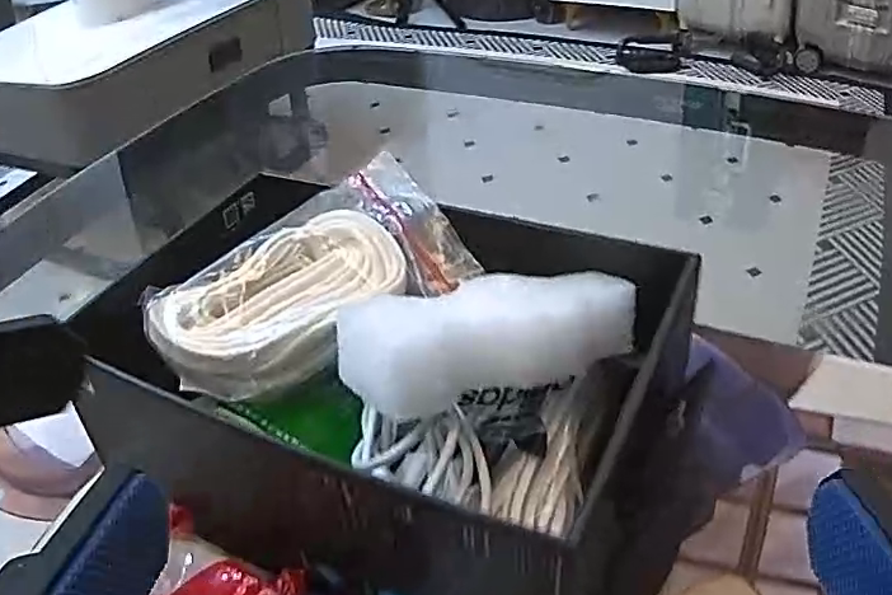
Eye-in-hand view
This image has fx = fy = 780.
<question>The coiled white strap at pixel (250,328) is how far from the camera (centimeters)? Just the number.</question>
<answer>23.2</answer>
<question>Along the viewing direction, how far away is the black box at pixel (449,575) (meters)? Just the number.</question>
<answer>0.182</answer>
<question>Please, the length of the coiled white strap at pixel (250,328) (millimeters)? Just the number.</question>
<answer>83</answer>
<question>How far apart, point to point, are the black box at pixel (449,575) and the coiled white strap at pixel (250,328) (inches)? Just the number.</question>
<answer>3.9</answer>
